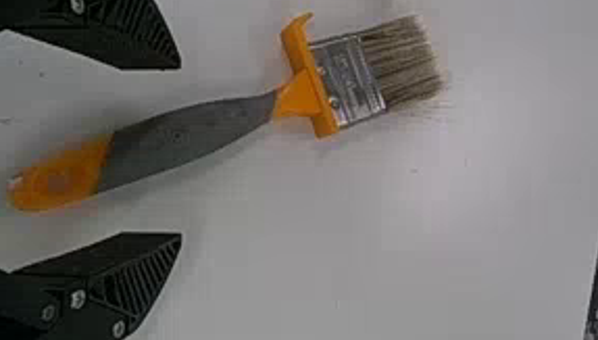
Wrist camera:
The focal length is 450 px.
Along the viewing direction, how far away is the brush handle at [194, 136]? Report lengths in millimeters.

Depth: 203 millimeters.

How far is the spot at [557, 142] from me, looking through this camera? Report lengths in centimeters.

About 34.1 centimeters.

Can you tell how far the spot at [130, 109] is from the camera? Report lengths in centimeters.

Roughly 20.8 centimeters from the viewpoint.

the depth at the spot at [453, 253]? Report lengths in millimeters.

Somewhere near 284 millimeters.

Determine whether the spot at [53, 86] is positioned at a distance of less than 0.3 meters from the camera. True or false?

True

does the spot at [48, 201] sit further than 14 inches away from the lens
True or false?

False

